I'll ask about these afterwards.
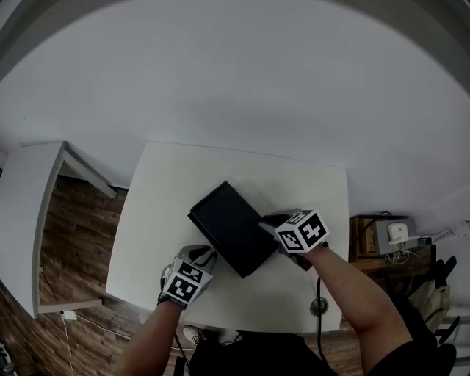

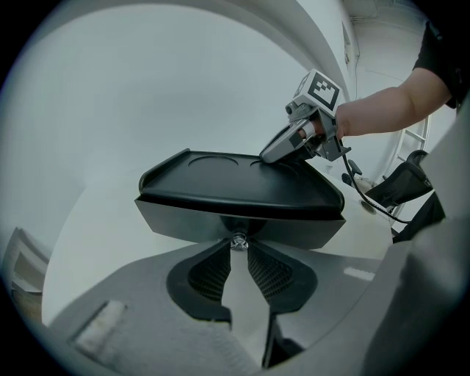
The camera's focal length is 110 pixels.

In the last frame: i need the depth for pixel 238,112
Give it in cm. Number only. 37.8
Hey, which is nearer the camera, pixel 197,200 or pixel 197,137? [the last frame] pixel 197,200
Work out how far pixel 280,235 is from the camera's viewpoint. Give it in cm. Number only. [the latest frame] 12.0
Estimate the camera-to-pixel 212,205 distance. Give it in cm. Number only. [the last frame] 11.8
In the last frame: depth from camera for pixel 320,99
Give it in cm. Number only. 11.4
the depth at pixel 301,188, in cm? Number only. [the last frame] 14.0
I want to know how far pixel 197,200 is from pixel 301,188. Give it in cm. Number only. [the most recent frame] 13.5
